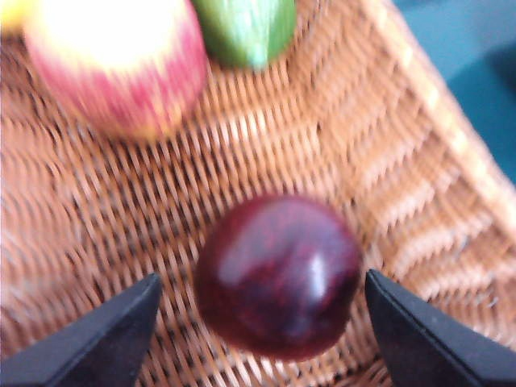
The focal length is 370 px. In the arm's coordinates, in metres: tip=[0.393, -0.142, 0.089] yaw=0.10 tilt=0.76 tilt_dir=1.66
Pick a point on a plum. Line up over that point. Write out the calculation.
Plum: at (277, 274)
Where the gripper would land: (267, 281)
Error right in the picture: about 0.003 m
Error up in the picture: about 0.002 m
Picture right, in the arm's axes = (cos(yaw), sin(yaw)) = (cos(0.10), sin(0.10)) = (0.995, 0.100)
Picture up, in the arm's axes = (-sin(yaw), cos(yaw)) = (-0.100, 0.995)
Move = error right * picture right + error up * picture up = 0.003 * (0.995, 0.100) + 0.002 * (-0.100, 0.995) = (0.003, 0.002) m
Target = tip + move = (0.393, -0.142) + (0.003, 0.002) = (0.396, -0.140) m
Distance to move = sqrt(0.003^2 + 0.002^2) = 0.004 m
Lined up before moving (within 0.02 m)? 0.004 < 0.02, so yes
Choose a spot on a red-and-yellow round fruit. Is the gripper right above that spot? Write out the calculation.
Red-and-yellow round fruit: at (118, 64)
Where the gripper would land: (267, 281)
Error right in the picture: about -0.055 m
Error up in the picture: about 0.077 m
Picture right, in the arm's axes = (cos(yaw), sin(yaw)) = (cos(0.10), sin(0.10)) = (0.995, 0.100)
Picture up, in the arm's axes = (-sin(yaw), cos(yaw)) = (-0.100, 0.995)
Move = error right * picture right + error up * picture up = -0.055 * (0.995, 0.100) + 0.077 * (-0.100, 0.995) = (-0.062, 0.071) m
Target = tip + move = (0.393, -0.142) + (-0.062, 0.071) = (0.331, -0.071) m
Distance to move = sqrt((-0.062)^2 + 0.071^2) = 0.094 m
Lined up (within 0.02 m)? 0.094 >= 0.02, so no
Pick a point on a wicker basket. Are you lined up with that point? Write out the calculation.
Wicker basket: at (418, 186)
Where the gripper would land: (267, 281)
Error right in the picture: about 0.065 m
Error up in the picture: about 0.044 m
Picture right, in the arm's axes = (cos(yaw), sin(yaw)) = (cos(0.10), sin(0.10)) = (0.995, 0.100)
Picture up, in the arm's axes = (-sin(yaw), cos(yaw)) = (-0.100, 0.995)
Move = error right * picture right + error up * picture up = 0.065 * (0.995, 0.100) + 0.044 * (-0.100, 0.995) = (0.060, 0.050) m
Target = tip + move = (0.393, -0.142) + (0.060, 0.050) = (0.453, -0.092) m
Distance to move = sqrt(0.060^2 + 0.050^2) = 0.078 m
Lined up (within 0.02 m)? 0.078 >= 0.02, so no
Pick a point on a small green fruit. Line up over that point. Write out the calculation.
Small green fruit: at (247, 28)
Where the gripper would land: (267, 281)
Error right in the picture: about -0.009 m
Error up in the picture: about 0.114 m
Picture right, in the arm's axes = (cos(yaw), sin(yaw)) = (cos(0.10), sin(0.10)) = (0.995, 0.100)
Picture up, in the arm's axes = (-sin(yaw), cos(yaw)) = (-0.100, 0.995)
Move = error right * picture right + error up * picture up = -0.009 * (0.995, 0.100) + 0.114 * (-0.100, 0.995) = (-0.020, 0.113) m
Target = tip + move = (0.393, -0.142) + (-0.020, 0.113) = (0.373, -0.029) m
Distance to move = sqrt((-0.020)^2 + 0.113^2) = 0.115 m
Lined up before moving (within 0.02 m)? 0.115 >= 0.02, so no
